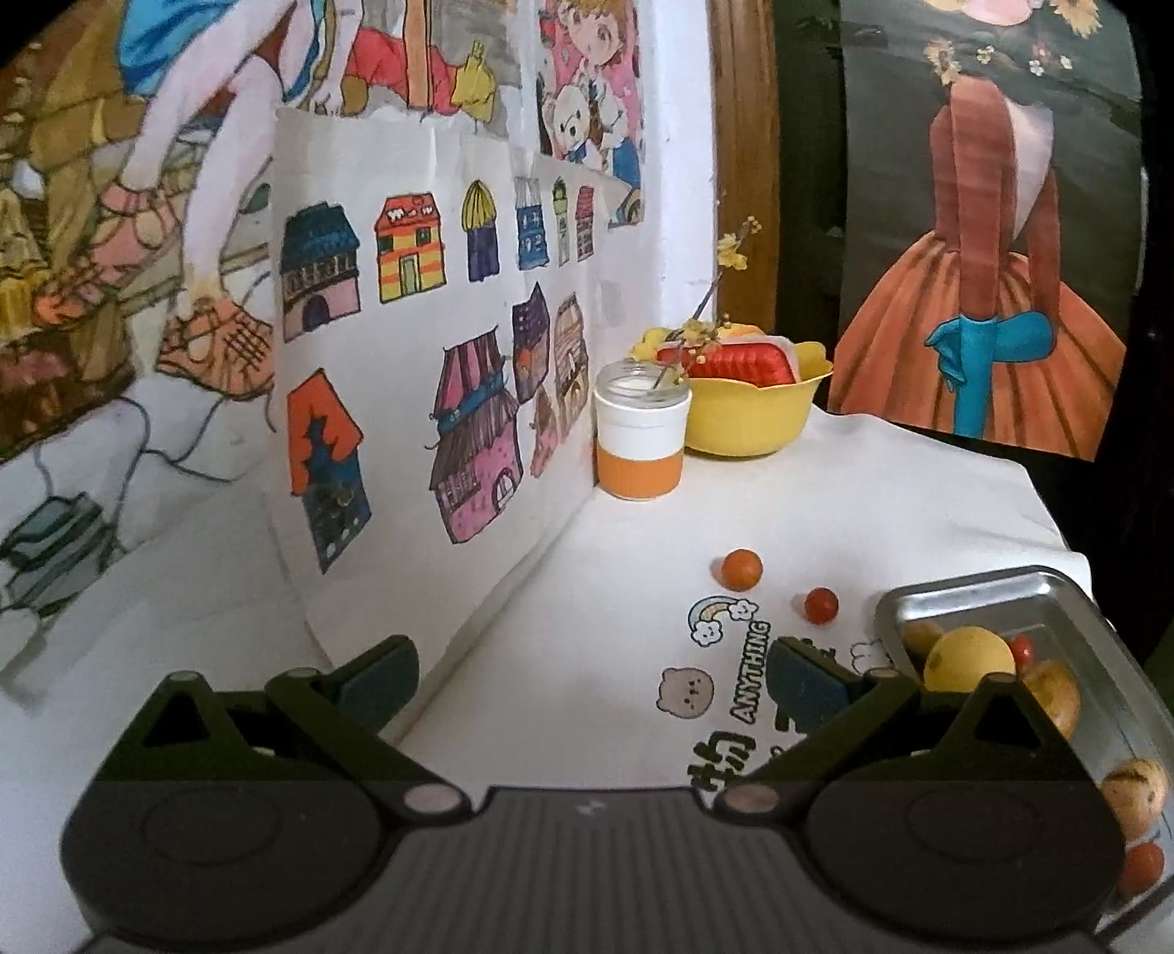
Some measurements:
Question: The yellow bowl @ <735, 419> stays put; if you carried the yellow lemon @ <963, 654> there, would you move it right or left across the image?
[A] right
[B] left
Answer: B

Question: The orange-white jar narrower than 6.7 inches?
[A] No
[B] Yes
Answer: B

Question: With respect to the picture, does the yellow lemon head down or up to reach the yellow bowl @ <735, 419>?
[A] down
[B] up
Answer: B

